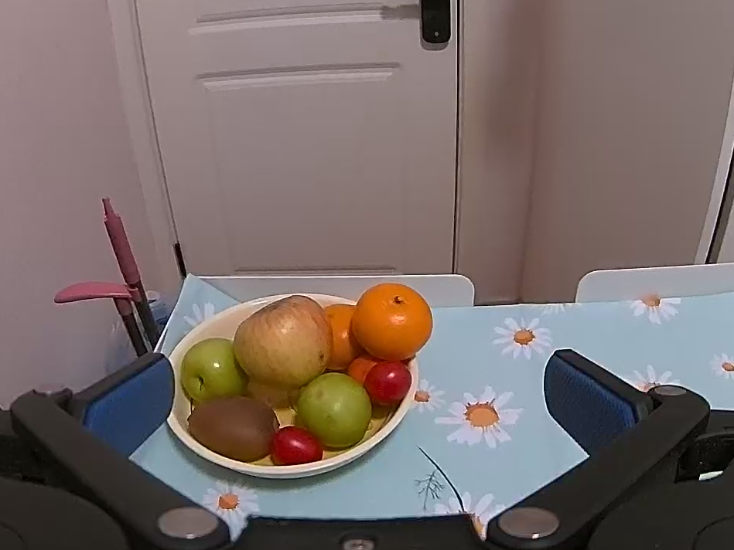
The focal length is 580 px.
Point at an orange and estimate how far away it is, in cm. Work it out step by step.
Pixel: (392, 321)
Opposite edges: (354, 312), (431, 331)
Size in pixels = √((431 - 354)² + (331 - 312)²) = 79 px
Actual size ≈ 5.8 cm
Distance = focal length × actual size / size in pixels = 580 × 5.8 / 79 = 42.6 cm
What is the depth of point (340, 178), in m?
1.420
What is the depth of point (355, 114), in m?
1.339
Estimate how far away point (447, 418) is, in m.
0.419
